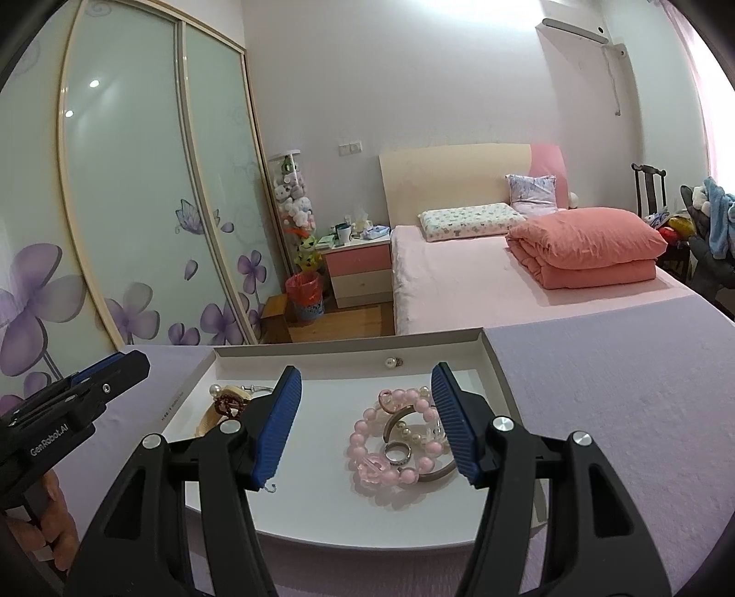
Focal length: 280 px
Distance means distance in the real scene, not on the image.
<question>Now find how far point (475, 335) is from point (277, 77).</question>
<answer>It's about 242.7 cm.</answer>
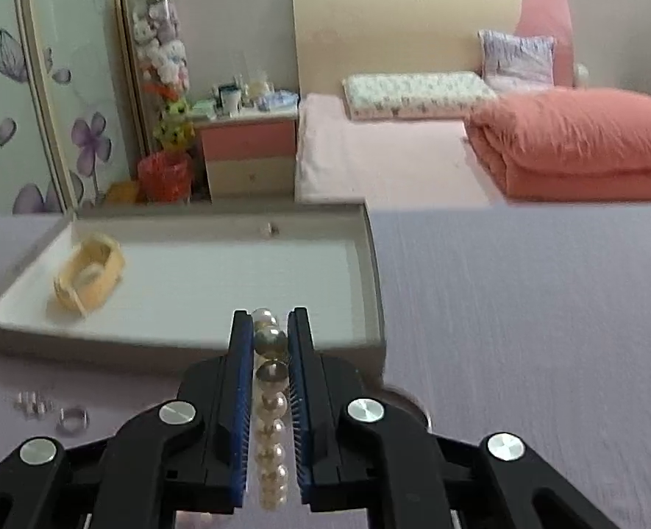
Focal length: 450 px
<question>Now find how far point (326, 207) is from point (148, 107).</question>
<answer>It's about 204.0 cm.</answer>
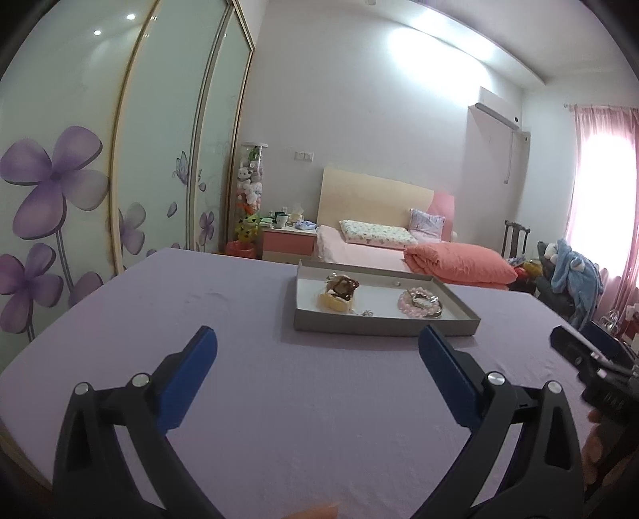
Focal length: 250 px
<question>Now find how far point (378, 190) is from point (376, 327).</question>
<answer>It's about 219.1 cm.</answer>
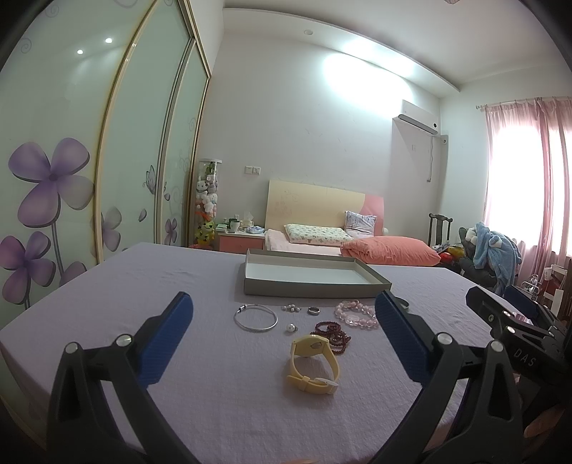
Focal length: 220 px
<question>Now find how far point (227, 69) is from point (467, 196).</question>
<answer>It's about 362.3 cm.</answer>
